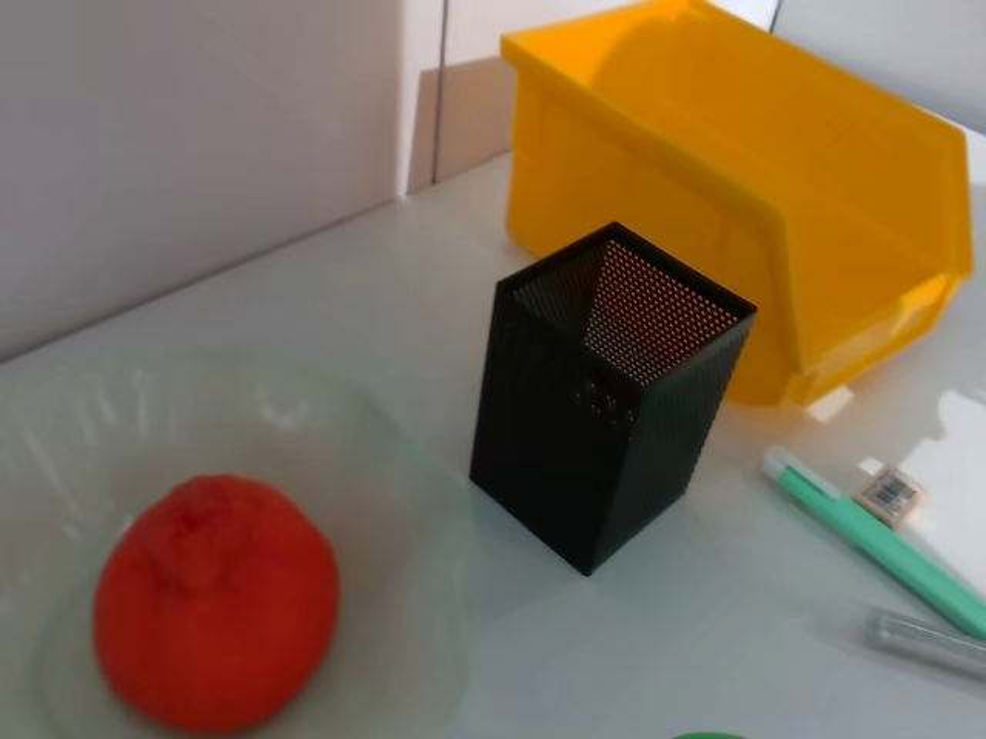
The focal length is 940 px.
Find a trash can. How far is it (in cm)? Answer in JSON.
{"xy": [740, 185], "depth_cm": 38.7}
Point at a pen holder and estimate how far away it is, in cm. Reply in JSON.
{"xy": [609, 393], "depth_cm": 32.3}
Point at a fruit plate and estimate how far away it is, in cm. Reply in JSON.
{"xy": [393, 461], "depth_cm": 36.6}
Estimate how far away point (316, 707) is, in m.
0.330
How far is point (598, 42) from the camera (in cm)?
50.5
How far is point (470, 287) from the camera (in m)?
0.516
